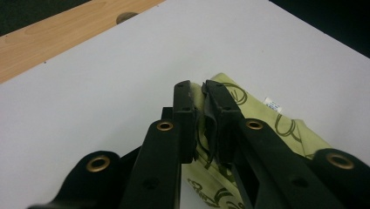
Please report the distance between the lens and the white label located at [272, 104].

The camera is 26.0cm from the white label located at [272, 104].

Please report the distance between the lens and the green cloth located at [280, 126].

The camera is 21.9cm from the green cloth located at [280, 126].

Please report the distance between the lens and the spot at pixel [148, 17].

The camera is 31.1cm from the spot at pixel [148, 17].

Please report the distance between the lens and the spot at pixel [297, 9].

The camera is 39.5cm from the spot at pixel [297, 9].

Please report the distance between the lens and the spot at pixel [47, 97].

The camera is 21.8cm from the spot at pixel [47, 97].

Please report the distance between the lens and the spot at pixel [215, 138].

The camera is 9.0cm from the spot at pixel [215, 138].

